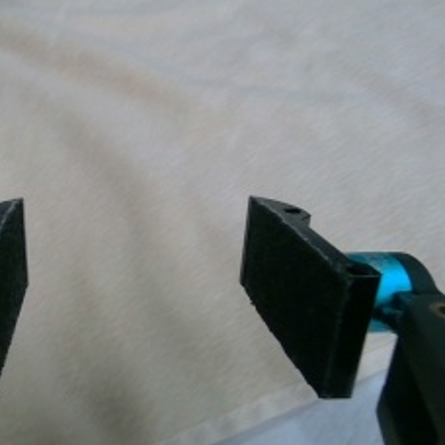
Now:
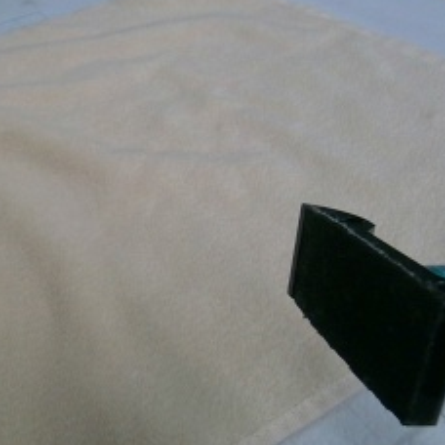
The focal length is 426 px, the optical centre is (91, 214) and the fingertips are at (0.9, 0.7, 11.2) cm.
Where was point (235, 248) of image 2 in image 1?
[323, 187]
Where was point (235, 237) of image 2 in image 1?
[325, 175]
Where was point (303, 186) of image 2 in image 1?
[401, 132]
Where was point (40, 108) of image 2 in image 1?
[116, 35]
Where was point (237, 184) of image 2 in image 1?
[328, 124]
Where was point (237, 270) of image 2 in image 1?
[326, 208]
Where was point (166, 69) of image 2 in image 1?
[252, 6]
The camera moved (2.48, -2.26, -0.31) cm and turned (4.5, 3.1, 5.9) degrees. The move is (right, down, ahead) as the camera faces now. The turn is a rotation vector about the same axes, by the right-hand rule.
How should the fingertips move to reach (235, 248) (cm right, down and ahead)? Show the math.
In image 1: (323, 187)
Lens distortion: small
With the camera's turn undone = (323, 187) rotated by (-4.5, -3.1, -5.9) degrees = (291, 199)
Disparity in x = 291 - 235 = 56 px
Pixels from centre = 291 - 91 = 200 px
Depth = (focal length · move right - pixels from centre · move ahead) / disparity = (426 · 2.48 - 200 · (-0.31)) / 56 = (1056.48 - (-62)) / 56 = 1118.48 / 56 = 20.0 cm
Right of the camera = (x - centre x) · depth / focal length = (235 - 91) · 20.0 / 426 = 6.8 cm
Down from the camera = (y - centre y) · depth / focal length = (248 - 214) · 20.0 / 426 = 1.6 cm
From the fingertips = (right, down, depth) - fingertips = (6.8, 1.6, 20.0) - (0.9, 0.7, 11.2) = (5.9, 0.9, 8.8) cm
Between the fingers? no
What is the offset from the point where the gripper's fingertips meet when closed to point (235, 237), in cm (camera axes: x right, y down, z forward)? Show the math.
In image 1: (325, 175)
Lens distortion: small
With the camera's turn undone = (325, 175) rotated by (-4.5, -3.1, -5.9) degrees = (291, 187)
Disparity in x = 291 - 235 = 56 px
Pixels from centre = 291 - 91 = 200 px
Depth = (focal length · move right - pixels from centre · move ahead) / disparity = (426 · 2.48 - 200 · (-0.31)) / 56 = (1056.48 - (-62)) / 56 = 1118.48 / 56 = 20.0 cm
Right of the camera = (x - centre x) · depth / focal length = (235 - 91) · 20.0 / 426 = 6.8 cm
Down from the camera = (y - centre y) · depth / focal length = (237 - 214) · 20.0 / 426 = 1.1 cm
From the fingertips = (right, down, depth) - fingertips = (6.8, 1.1, 20.0) - (0.9, 0.7, 11.2) = (5.9, 0.4, 8.8) cm
Between the fingers? no
